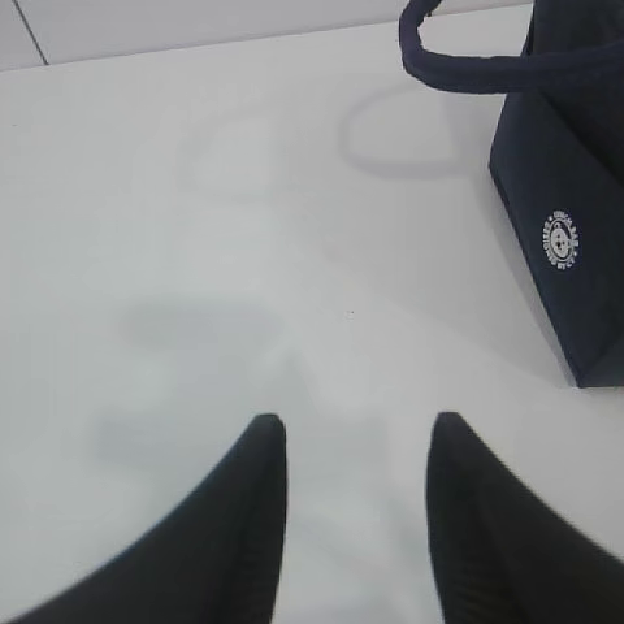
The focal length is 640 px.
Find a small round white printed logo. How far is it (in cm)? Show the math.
Position in the image: (560, 239)
Opposite edges: (560, 211), (560, 269)
Size in pixels = 269 - 211 = 58 px
Real size: about 3.4 cm
Depth = focal length * real size / size in pixels = 640 * 3.4 / 58 = 37.5 cm
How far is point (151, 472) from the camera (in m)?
0.379
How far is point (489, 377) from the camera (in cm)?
39.7
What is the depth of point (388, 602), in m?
0.324
